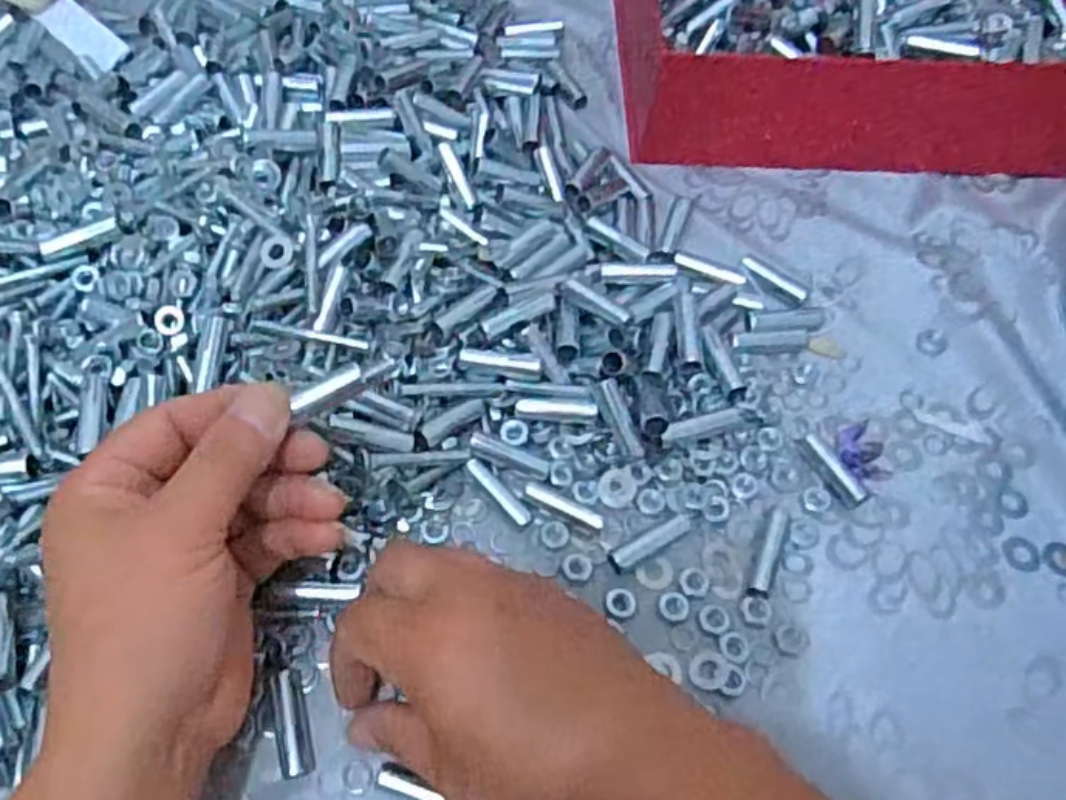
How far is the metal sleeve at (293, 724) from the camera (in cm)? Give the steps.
Edge pixels: (284, 666), (298, 779)
Actual size ≈ 4.5 cm
Size in pixels = √((298 - 284)² + (779 - 666)²) = 114 px
Focal length ≈ 890 px
Depth = focal length × actual size / size in pixels = 890 × 4.5 / 114 = 35.1 cm
